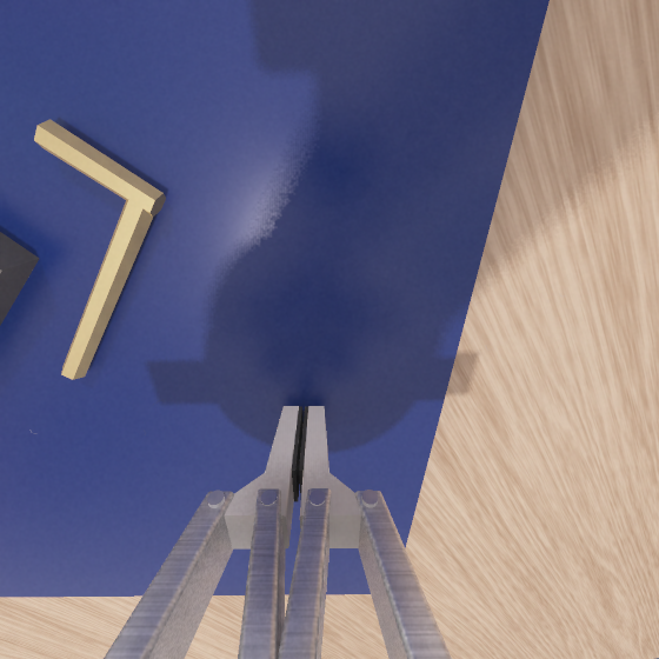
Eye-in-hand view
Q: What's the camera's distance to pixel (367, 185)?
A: roughly 91 millimetres
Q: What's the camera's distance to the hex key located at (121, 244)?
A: roughly 91 millimetres
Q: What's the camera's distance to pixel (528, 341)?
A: roughly 121 millimetres
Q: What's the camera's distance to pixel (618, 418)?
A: roughly 141 millimetres
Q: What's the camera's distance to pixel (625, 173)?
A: roughly 94 millimetres
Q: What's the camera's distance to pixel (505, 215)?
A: roughly 99 millimetres
